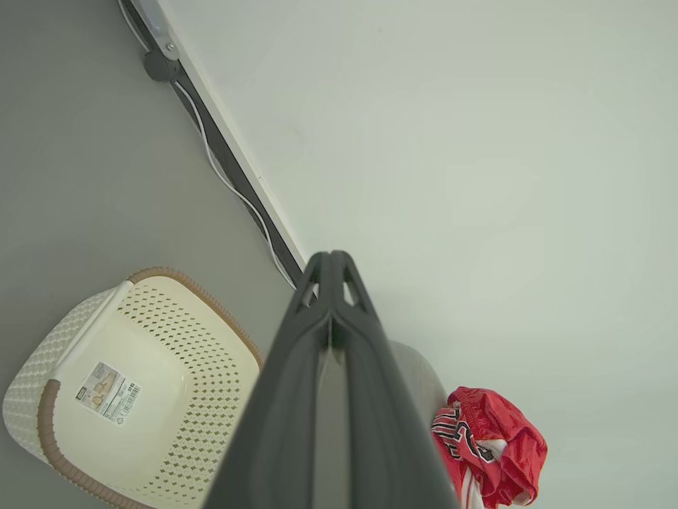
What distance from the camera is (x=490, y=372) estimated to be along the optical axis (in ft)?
3.097

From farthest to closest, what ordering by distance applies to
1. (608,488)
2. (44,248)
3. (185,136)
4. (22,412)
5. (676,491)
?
(608,488) > (676,491) > (185,136) > (44,248) > (22,412)

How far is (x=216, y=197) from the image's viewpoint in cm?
64.0

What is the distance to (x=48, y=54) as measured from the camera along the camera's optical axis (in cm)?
39.5

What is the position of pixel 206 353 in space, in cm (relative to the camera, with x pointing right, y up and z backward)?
(-18.8, -14.2, -48.2)

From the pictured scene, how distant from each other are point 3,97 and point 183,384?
0.430 m

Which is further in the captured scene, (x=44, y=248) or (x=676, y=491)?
(x=676, y=491)

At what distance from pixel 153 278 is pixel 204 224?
0.248m

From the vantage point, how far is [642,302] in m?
0.684

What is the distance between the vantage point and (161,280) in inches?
14.80

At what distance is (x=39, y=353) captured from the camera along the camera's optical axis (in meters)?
0.327

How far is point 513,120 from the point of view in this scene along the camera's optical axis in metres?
0.527

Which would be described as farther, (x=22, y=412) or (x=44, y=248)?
(x=44, y=248)

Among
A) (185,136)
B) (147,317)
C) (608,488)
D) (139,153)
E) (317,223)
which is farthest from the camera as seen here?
(608,488)

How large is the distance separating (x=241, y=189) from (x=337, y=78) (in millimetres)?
285

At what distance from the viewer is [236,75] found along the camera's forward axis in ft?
1.794

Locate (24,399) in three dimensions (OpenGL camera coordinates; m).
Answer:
(-0.273, -0.127, -0.275)

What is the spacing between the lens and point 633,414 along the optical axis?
89.9 cm

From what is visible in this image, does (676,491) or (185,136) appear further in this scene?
(676,491)

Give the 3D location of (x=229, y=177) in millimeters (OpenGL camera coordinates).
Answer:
(-215, 153, -666)

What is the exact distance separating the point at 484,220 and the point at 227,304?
19.51 inches

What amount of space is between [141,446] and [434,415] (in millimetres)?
459

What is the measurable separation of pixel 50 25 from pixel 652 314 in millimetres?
1118
